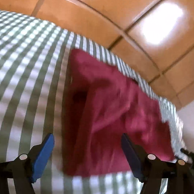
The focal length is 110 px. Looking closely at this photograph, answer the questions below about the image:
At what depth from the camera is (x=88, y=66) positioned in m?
0.27

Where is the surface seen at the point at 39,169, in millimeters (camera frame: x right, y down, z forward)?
(-40, 51, 59)

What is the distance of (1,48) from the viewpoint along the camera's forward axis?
0.496 feet

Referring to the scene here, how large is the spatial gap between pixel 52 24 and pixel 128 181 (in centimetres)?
50.7

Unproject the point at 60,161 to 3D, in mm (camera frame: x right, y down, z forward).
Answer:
(-48, 84, 125)

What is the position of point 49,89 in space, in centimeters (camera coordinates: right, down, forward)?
(-8.3, -1.3, 18.3)

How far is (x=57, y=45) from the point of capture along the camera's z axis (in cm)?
28.0

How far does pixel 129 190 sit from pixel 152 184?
0.588ft

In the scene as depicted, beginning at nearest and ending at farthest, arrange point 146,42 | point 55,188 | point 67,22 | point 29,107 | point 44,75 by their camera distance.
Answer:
point 55,188, point 29,107, point 44,75, point 67,22, point 146,42

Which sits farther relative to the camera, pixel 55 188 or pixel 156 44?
pixel 156 44

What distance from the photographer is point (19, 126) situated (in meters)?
0.12

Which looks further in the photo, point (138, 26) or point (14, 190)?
point (138, 26)

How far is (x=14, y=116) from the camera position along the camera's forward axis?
0.387ft

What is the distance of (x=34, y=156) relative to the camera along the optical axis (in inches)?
2.46

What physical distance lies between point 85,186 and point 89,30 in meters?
0.51

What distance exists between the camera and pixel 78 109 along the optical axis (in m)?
0.19

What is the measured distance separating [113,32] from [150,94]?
1.220ft

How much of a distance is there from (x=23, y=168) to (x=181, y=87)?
1085 mm

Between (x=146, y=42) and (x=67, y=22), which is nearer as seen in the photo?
(x=67, y=22)

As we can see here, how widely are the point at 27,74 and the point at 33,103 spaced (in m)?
0.06

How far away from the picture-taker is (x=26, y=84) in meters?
0.16

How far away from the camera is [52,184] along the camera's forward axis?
0.10 m

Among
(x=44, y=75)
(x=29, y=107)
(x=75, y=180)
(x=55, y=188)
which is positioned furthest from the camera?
(x=44, y=75)
